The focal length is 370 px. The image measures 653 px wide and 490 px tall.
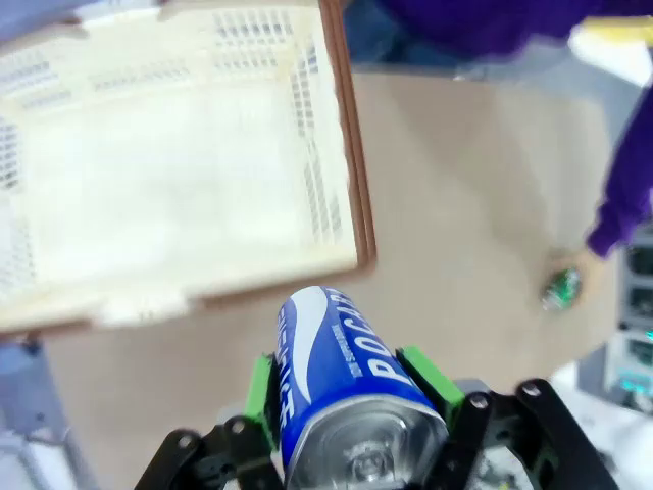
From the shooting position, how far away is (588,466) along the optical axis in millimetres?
66

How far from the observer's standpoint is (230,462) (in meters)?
0.093

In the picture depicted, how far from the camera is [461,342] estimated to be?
0.596 metres

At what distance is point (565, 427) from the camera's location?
0.266 ft

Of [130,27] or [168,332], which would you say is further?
[168,332]

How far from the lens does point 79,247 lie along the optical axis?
0.394 m

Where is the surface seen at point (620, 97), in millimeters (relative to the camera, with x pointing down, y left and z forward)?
(-1356, -2335, 2117)

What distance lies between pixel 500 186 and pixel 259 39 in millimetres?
466

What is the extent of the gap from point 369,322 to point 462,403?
439mm

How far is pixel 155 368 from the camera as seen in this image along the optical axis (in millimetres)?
443

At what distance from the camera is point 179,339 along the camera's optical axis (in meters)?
0.451

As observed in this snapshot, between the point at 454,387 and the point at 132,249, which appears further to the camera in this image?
the point at 132,249

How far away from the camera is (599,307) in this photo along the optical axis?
0.740 metres

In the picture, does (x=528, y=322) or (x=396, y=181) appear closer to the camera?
(x=396, y=181)

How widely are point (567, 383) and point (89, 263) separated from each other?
3.787 feet

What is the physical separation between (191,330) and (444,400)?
41.8cm

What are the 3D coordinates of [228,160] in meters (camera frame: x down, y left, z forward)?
(-0.133, 0.136, 0.448)
